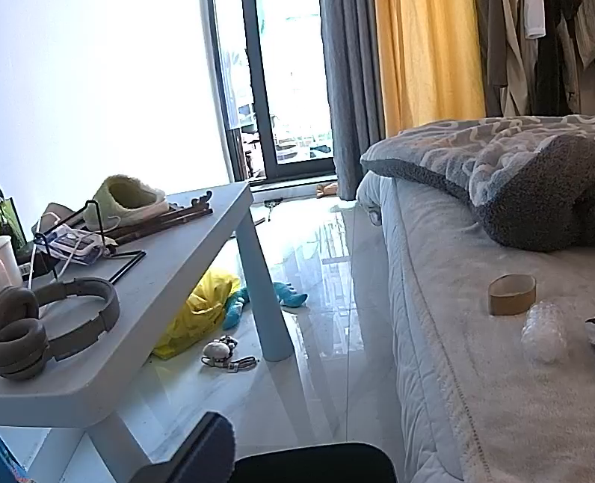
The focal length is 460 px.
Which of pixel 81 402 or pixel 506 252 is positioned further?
pixel 506 252

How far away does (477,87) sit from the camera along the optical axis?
1.885 metres

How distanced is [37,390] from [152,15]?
1.704 m

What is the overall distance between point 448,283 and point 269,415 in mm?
645

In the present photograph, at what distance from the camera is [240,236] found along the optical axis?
1078mm

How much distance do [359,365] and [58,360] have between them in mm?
758

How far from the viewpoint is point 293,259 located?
1735mm

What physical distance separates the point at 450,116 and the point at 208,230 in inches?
61.96

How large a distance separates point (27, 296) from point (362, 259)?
122.9cm

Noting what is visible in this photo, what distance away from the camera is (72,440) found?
0.987 metres

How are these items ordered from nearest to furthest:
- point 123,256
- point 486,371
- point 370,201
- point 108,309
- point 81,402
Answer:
1. point 486,371
2. point 81,402
3. point 108,309
4. point 123,256
5. point 370,201

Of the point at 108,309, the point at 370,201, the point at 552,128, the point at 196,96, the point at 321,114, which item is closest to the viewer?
the point at 108,309

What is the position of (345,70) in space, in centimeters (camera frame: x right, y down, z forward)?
(18.8, -78.6, 200.6)

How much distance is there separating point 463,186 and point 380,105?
1.417 m

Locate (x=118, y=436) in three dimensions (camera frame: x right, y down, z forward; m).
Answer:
(-0.217, 0.209, 0.465)

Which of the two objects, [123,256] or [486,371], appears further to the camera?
[123,256]

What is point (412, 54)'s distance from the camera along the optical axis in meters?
1.888

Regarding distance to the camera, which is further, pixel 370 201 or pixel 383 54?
pixel 383 54

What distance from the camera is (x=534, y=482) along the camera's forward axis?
226 mm

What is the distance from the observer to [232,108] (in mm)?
2505

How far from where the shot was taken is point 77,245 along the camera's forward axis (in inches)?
30.05

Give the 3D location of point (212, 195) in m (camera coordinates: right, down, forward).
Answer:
(-0.189, -0.101, 0.997)

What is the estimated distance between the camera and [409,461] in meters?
0.391
